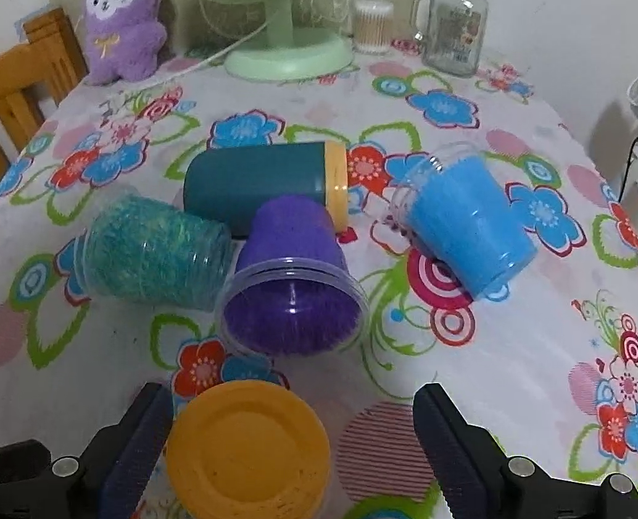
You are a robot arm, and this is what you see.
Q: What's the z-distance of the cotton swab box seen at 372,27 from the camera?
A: It's 0.458 meters away.
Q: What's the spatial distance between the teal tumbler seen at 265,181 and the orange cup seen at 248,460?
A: Roughly 0.169 meters in a straight line.
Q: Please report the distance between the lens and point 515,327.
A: About 0.223 meters from the camera.
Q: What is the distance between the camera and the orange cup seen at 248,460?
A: Roughly 0.106 meters.
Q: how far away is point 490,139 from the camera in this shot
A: Roughly 0.353 meters.
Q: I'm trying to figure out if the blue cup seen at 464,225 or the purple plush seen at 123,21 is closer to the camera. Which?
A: The blue cup is in front.
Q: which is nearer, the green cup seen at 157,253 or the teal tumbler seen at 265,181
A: Pretty sure it's the green cup.
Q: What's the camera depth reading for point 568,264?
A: Close to 0.255 meters.
